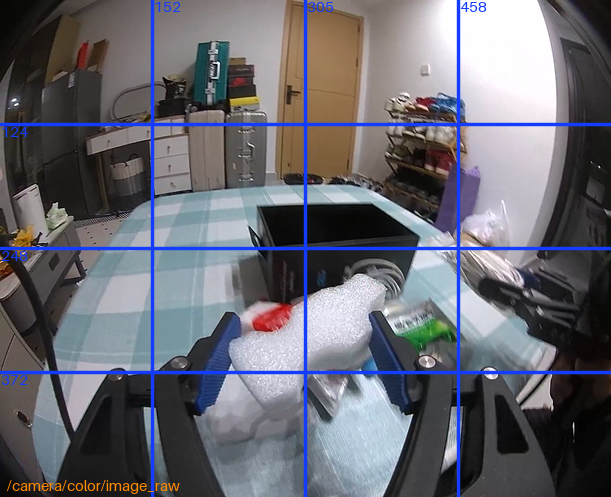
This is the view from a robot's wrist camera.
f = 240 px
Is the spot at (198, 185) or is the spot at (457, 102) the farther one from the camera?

the spot at (198, 185)

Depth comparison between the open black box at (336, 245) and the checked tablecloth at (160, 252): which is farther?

the checked tablecloth

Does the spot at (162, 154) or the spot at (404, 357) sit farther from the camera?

the spot at (162, 154)

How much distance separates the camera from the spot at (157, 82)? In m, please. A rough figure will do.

1.4 m

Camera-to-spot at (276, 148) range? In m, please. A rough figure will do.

2.3 m

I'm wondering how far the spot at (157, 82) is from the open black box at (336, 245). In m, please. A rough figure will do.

2.4 m

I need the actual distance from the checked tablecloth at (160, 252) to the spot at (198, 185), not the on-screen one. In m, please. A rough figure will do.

1.7 m

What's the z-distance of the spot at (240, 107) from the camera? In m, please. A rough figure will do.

1.6 m

